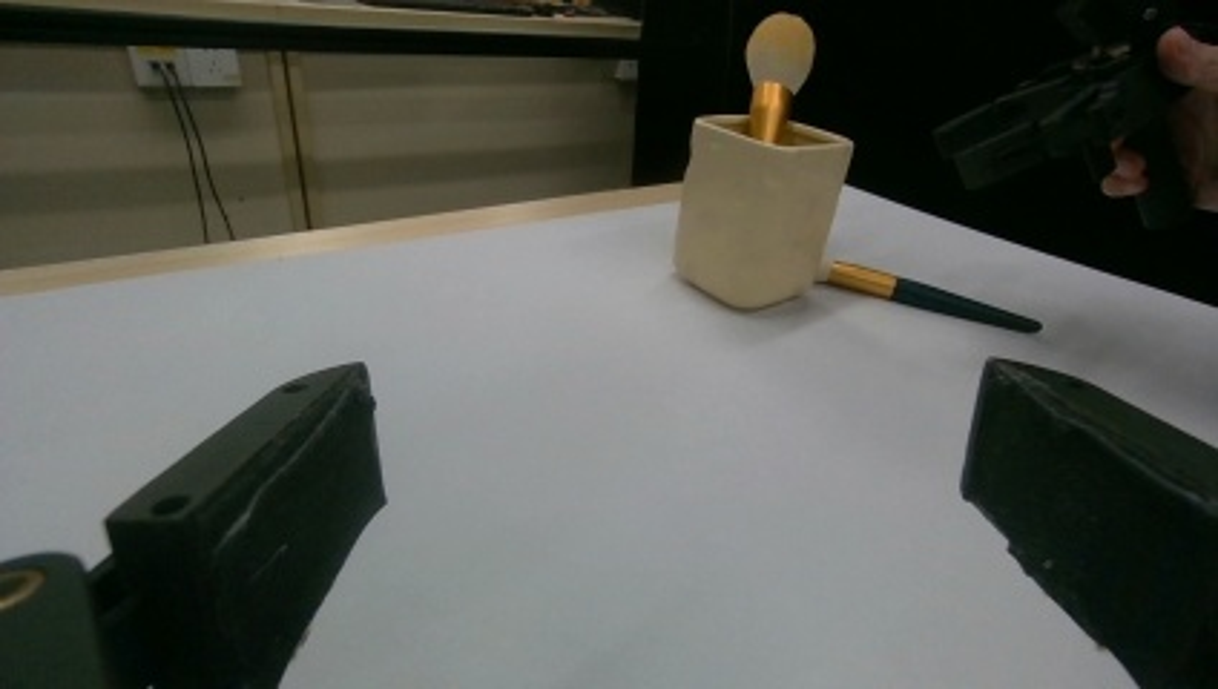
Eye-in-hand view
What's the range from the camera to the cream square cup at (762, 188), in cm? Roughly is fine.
37 cm
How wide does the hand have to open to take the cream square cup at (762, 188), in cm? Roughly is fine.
9 cm
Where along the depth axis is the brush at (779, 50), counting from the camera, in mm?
383 mm
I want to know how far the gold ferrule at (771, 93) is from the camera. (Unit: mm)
388 mm
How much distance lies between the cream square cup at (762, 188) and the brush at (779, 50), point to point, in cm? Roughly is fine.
9 cm
